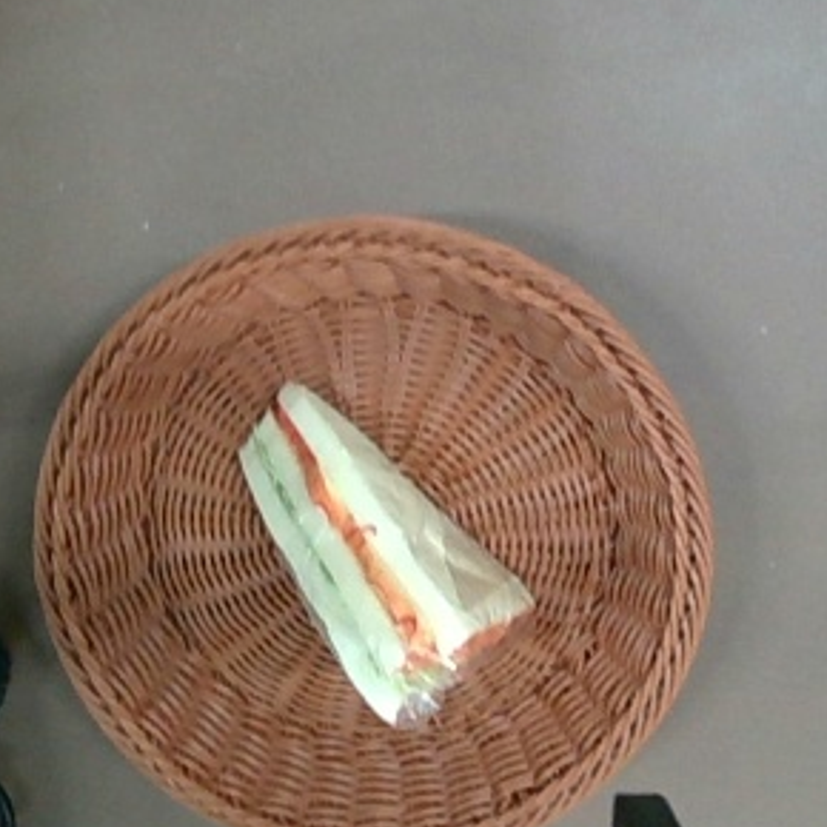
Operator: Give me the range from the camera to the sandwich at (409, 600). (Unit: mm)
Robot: I'd say 453 mm.
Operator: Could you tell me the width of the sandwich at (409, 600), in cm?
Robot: My estimate is 7.0 cm.
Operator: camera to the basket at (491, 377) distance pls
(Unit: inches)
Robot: Maybe 19.7 in.
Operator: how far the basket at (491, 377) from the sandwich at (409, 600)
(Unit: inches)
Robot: The distance is about 4.3 in.
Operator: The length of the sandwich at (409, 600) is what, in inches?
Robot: Around 5.5 in, longest side.
